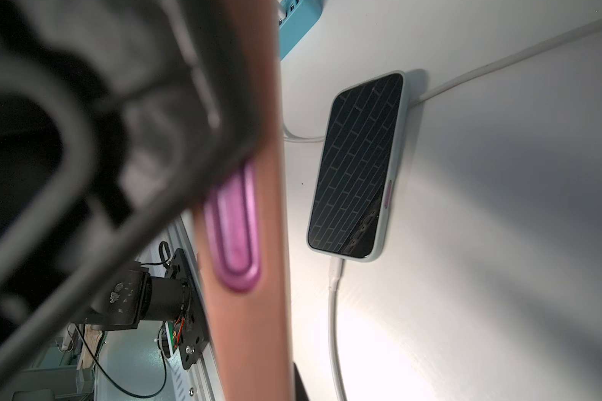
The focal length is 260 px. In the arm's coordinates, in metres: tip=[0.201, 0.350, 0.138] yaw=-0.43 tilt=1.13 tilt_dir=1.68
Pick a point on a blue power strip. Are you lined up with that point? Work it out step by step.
Blue power strip: pixel (301, 8)
Spot straight below the gripper: (406, 363)
Offset right in the picture ≈ -0.036 m
Offset up in the picture ≈ 0.368 m
Picture right, in the arm's axes = (cos(yaw), sin(yaw)) = (cos(-0.43), sin(-0.43)) = (0.909, -0.417)
Picture up, in the arm's axes = (-sin(yaw), cos(yaw)) = (0.417, 0.909)
Move = offset right × picture right + offset up × picture up = -0.036 × (0.909, -0.417) + 0.368 × (0.417, 0.909) = (0.121, 0.350) m
Goal = tip + move = (0.201, 0.350) + (0.121, 0.350) = (0.322, 0.700) m
Length of the move = √(0.121² + 0.350²) = 0.370 m
Lined up (within 0.02 m)? 0.370 ≥ 0.02, so no
